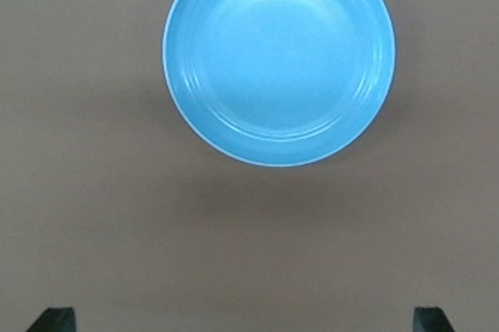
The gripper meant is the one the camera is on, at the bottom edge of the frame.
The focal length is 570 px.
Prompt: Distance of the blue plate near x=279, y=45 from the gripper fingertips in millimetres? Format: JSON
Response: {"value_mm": 362}

